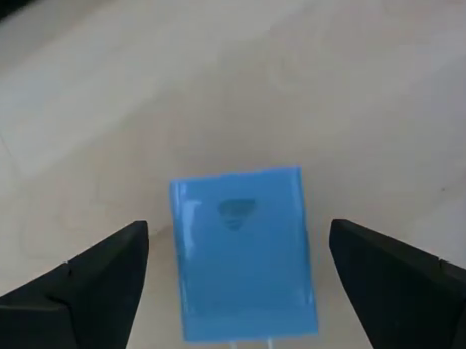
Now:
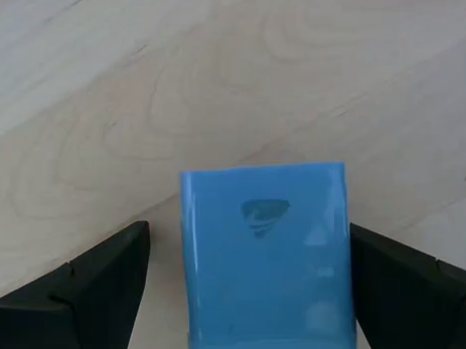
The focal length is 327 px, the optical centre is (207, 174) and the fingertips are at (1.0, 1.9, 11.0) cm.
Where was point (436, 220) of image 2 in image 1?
[417, 230]
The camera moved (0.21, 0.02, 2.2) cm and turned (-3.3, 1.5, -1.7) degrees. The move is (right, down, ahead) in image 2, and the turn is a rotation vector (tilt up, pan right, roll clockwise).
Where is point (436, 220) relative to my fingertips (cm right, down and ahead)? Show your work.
Same point in image 1: (417, 230)
Lens distortion: small
With the camera's turn undone = (417, 230) rotated by (3.3, -1.5, 1.7) degrees = (402, 216)
Disparity in x = 402 - 436 = -34 px
Pixels from centre = 402 - 207 = 195 px
Depth = (focal length × move right - pixels from centre × move ahead) / disparity = (327 × 0.21 - 195 × 2.2) / (-34) = (68.67 - 429) / (-34) = -360.33 / (-34) = 10.6 cm
Right of the camera = (x - centre x) × depth / focal length = (436 - 207) × 10.6 / 327 = 7.4 cm
Down from the camera = (y - centre y) × depth / focal length = (220 - 174) × 10.6 / 327 = 1.5 cm
From the fingertips = (right, down, depth) - fingertips = (7.4, 1.5, 10.6) - (1.0, 1.9, 11.0) = (6.4, -0.4, -0.4) cm
Between the fingers? no
